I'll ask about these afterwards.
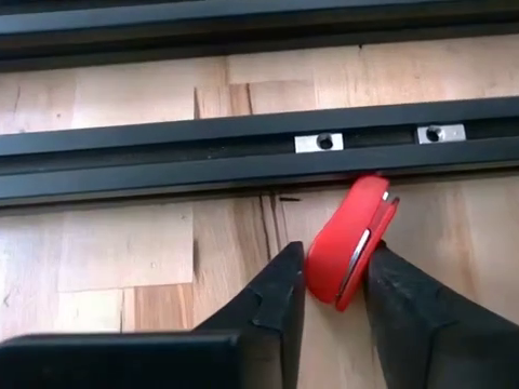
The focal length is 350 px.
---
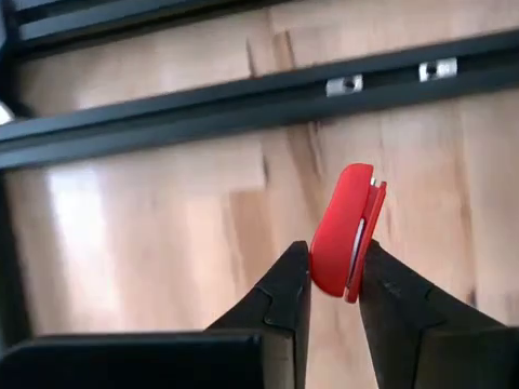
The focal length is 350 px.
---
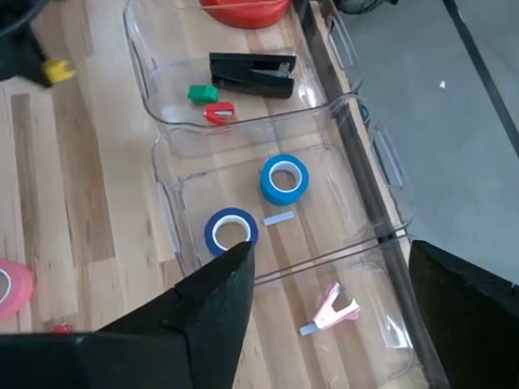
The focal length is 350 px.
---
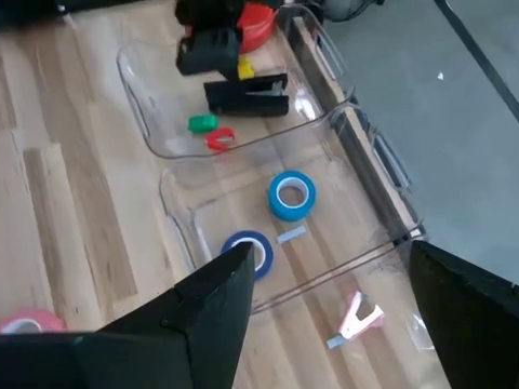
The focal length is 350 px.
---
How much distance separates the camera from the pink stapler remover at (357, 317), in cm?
43.3 cm
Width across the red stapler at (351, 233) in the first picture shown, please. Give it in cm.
1.6 cm
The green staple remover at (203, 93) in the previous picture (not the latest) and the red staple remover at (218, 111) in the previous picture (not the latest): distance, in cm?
3.2 cm
